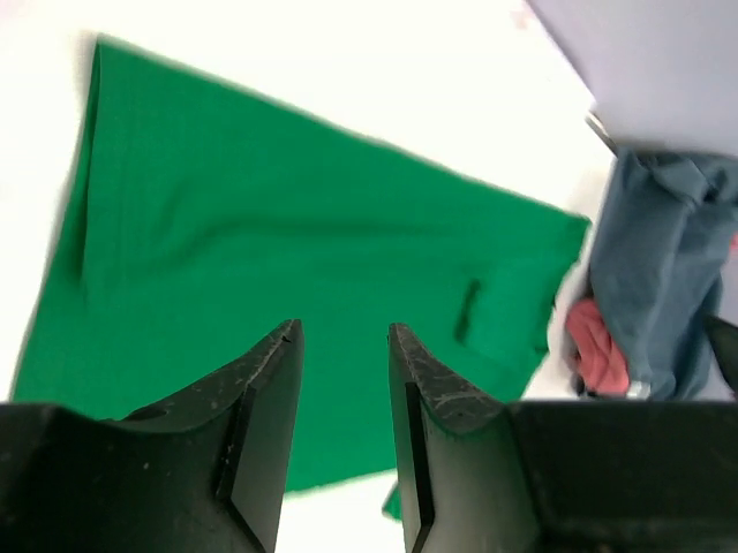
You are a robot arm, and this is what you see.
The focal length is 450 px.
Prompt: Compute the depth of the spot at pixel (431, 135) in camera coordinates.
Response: 38.0 cm.

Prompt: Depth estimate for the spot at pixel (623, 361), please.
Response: 66.1 cm.

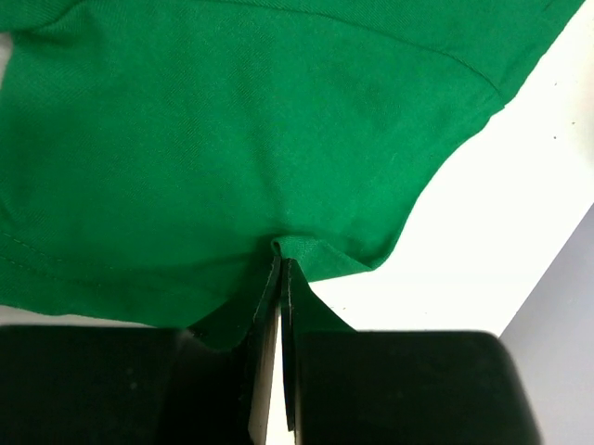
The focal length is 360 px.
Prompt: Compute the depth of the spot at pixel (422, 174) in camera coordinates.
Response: 19.4 cm.

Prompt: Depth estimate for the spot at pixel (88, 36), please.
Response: 8.7 cm.

